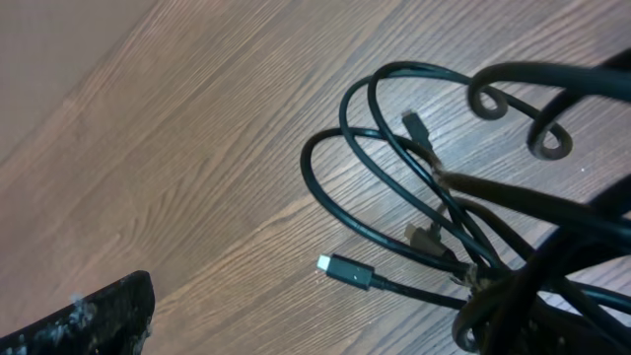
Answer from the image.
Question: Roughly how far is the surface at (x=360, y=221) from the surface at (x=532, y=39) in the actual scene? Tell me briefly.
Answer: The distance is about 0.255 m.

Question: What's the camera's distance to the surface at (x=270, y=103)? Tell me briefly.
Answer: That's 0.406 m.

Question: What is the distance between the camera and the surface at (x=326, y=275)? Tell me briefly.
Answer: Roughly 0.370 m.

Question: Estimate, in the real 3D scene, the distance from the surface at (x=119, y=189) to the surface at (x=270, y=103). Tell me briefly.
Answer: Roughly 0.272 m in a straight line.

